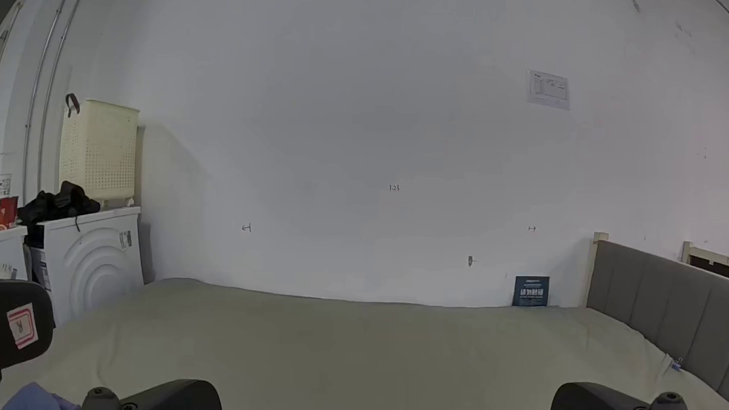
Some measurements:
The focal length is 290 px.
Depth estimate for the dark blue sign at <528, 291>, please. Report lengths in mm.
About 1217 millimetres
